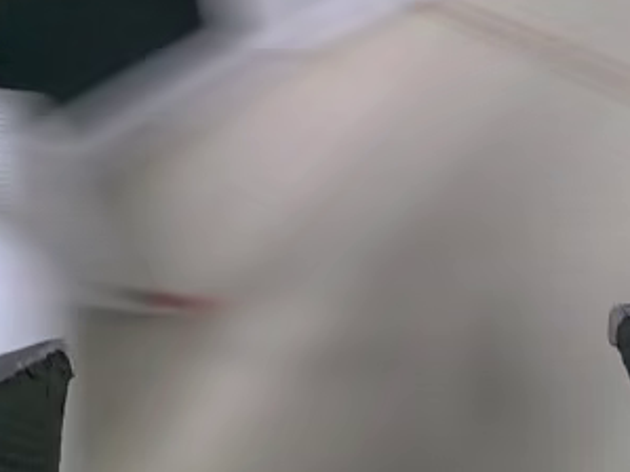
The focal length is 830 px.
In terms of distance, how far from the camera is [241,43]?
24.3cm

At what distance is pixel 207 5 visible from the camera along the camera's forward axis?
0.808ft

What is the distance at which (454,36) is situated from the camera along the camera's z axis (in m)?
0.260

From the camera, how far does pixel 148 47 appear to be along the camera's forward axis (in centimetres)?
24.2

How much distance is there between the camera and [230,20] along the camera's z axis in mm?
243

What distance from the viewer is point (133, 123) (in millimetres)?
231

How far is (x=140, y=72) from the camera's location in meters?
0.238

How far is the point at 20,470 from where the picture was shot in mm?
83

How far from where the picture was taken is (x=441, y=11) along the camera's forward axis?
26.5 centimetres
